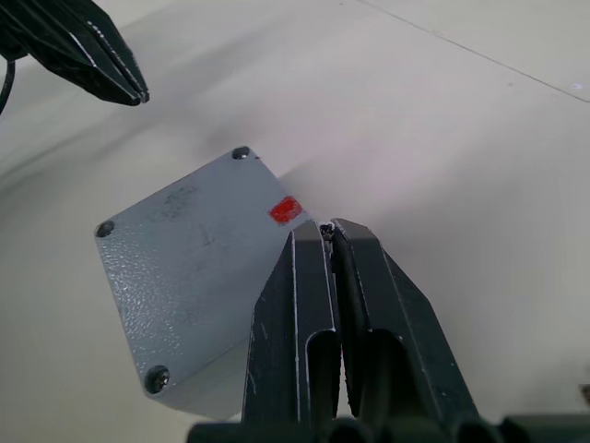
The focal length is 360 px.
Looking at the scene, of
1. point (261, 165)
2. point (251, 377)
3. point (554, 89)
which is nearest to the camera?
point (251, 377)

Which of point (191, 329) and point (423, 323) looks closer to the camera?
point (423, 323)

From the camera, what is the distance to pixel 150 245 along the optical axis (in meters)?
0.132

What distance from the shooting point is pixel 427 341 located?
61mm

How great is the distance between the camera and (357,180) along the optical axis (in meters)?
0.198

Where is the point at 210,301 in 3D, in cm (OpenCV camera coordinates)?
(-2.7, 2.6, 11.4)

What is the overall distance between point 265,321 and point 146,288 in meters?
0.073

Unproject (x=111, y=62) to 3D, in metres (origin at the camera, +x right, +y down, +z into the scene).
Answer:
(-0.073, -0.062, 0.141)

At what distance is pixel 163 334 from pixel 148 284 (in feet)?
0.066

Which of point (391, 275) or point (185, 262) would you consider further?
point (185, 262)

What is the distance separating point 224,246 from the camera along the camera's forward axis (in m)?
0.126

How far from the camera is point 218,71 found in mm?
289

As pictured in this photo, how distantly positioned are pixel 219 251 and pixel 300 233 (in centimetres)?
5.0

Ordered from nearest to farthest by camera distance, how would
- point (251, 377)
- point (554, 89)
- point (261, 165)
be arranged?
point (251, 377) → point (261, 165) → point (554, 89)

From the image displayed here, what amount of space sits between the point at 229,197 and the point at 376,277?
0.274 ft

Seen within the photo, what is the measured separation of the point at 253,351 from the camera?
60mm

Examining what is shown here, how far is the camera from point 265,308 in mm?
66

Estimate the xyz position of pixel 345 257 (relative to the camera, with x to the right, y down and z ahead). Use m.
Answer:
(0.010, 0.008, 0.077)

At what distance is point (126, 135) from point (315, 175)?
5.99 inches

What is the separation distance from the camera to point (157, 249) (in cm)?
13.0

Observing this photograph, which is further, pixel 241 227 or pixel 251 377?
pixel 241 227

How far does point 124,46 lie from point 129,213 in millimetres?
68

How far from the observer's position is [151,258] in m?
0.128
